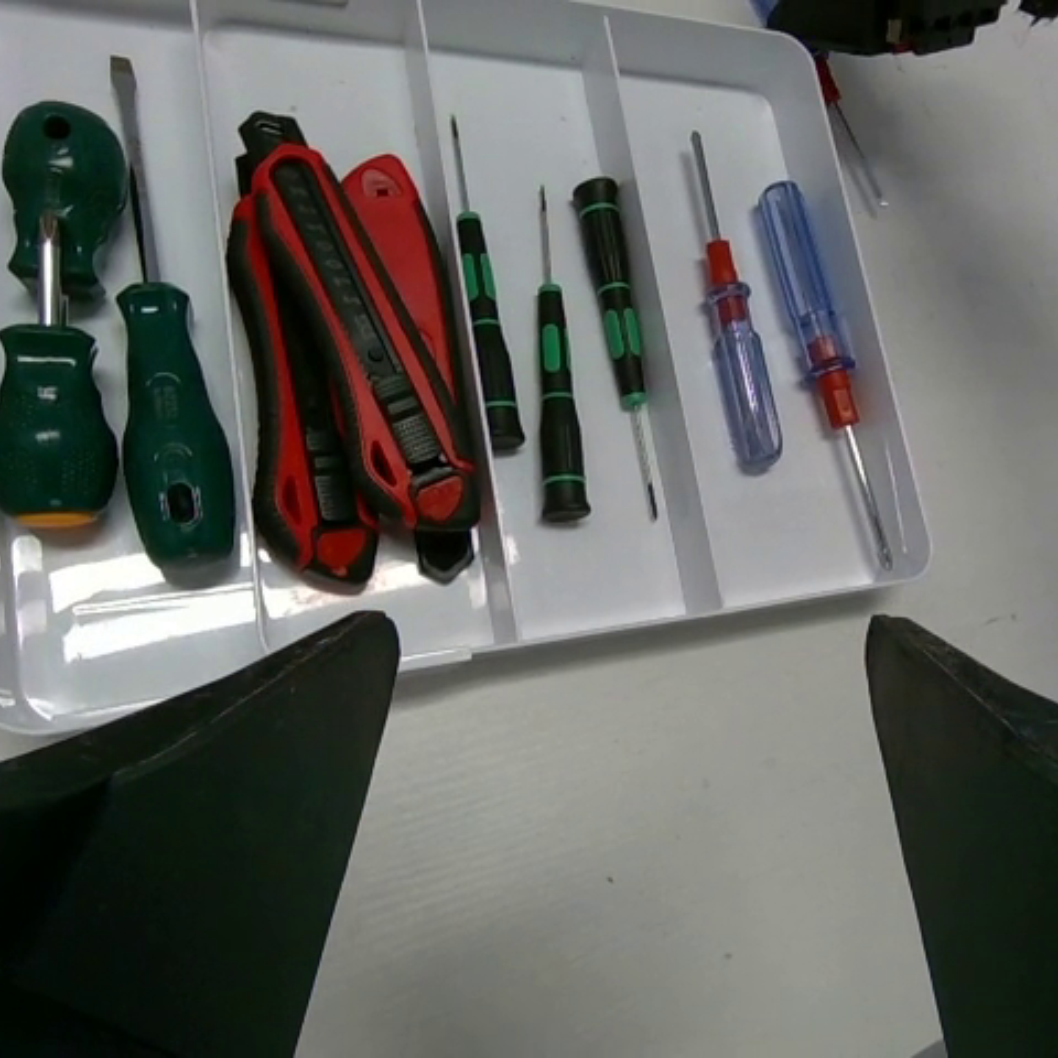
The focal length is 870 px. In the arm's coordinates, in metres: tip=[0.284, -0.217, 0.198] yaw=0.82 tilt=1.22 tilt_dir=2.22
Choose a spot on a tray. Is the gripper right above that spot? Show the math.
Tray: at (84, 638)
Spot straight below the gripper: (434, 721)
Offset right in the image ~ -0.112 m
Offset up in the image ~ 0.021 m
Image right, in the arm's axes = (cos(yaw), sin(yaw)) = (cos(0.82), sin(0.82)) = (0.682, 0.731)
Image up, in the arm's axes = (-sin(yaw), cos(yaw)) = (-0.731, 0.682)
Move = offset right * image right + offset up * image up = -0.112 * (0.682, 0.731) + 0.021 * (-0.731, 0.682) = (-0.092, -0.068) m
Target = tip + move = (0.284, -0.217) + (-0.092, -0.068) = (0.192, -0.285) m
Distance to move = sqrt((-0.092)**2 + (-0.068)**2) = 0.114 m
Lined up (within 0.02 m)? 0.114 >= 0.02, so no
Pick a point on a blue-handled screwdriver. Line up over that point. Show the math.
Blue-handled screwdriver: at (750, 406)
Spot straight below the gripper: (434, 721)
Offset right in the image ~ 0.119 m
Offset up in the image ~ 0.136 m
Image right, in the arm's axes = (cos(yaw), sin(yaw)) = (cos(0.82), sin(0.82)) = (0.682, 0.731)
Image up, in the arm's axes = (-sin(yaw), cos(yaw)) = (-0.731, 0.682)
Move = offset right * image right + offset up * image up = 0.119 * (0.682, 0.731) + 0.136 * (-0.731, 0.682) = (-0.018, 0.180) m
Target = tip + move = (0.284, -0.217) + (-0.018, 0.180) = (0.266, -0.037) m
Distance to move = sqrt((-0.018)**2 + 0.180**2) = 0.181 m
Already lined up (within 0.02 m)? 0.181 >= 0.02, so no
